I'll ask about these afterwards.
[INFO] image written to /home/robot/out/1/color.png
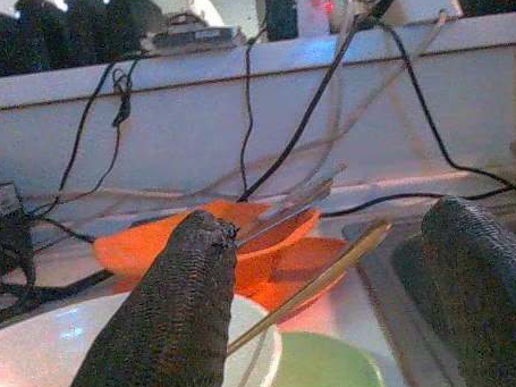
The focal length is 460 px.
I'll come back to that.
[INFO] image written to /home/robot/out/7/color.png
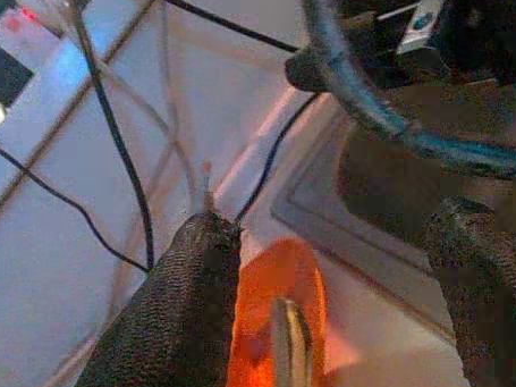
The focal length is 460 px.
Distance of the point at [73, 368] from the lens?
Approximately 47.7 cm.
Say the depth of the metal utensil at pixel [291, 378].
I'd say 22.9 cm.
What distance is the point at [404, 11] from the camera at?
It's roughly 13.2 cm from the lens.
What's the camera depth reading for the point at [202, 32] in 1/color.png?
I'd estimate 53.9 cm.
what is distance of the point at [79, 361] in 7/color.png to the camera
Close to 47.7 cm.
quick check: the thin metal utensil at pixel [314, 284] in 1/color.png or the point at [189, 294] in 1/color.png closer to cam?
The point at [189, 294] in 1/color.png is closer.
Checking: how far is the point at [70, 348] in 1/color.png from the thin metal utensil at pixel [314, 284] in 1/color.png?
Estimated: 14.2 cm.
